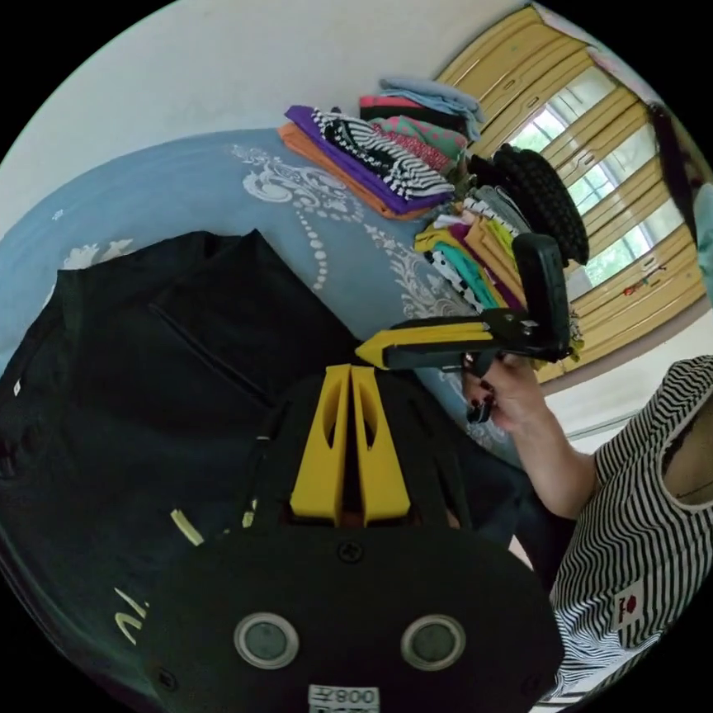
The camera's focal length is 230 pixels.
Q: What is the distance between the camera and the spot at pixel (398, 269), in cm? Number only.
A: 51.6
Q: What is the distance between the camera and the spot at pixel (190, 441), in cm? Number only.
A: 18.5
Q: What is the distance between the camera and the spot at pixel (186, 205), in cm? Number only.
A: 32.0
Q: What is the distance between the camera and the spot at pixel (180, 211), in cm? Number only.
A: 30.9
Q: What is the distance between the camera and the spot at pixel (220, 512), in cm? Number only.
A: 16.7
Q: What is the distance between the camera and the spot at pixel (253, 375), in cm? Number only.
A: 24.7
Q: depth of the spot at pixel (210, 372)
Answer in cm. Number only.
A: 22.5
